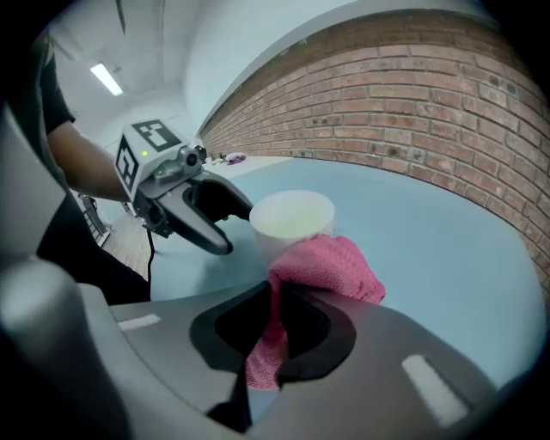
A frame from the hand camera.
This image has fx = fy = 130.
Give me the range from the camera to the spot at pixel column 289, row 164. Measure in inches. 25.9 inches
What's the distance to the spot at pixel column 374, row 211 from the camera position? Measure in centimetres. 23.7 centimetres
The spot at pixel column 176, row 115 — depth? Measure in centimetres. 232.3 centimetres
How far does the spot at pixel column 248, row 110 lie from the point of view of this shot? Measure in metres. 0.916 metres
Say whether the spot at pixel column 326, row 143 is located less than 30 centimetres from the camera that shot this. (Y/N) N
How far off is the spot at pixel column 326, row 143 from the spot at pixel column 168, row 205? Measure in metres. 0.705 metres
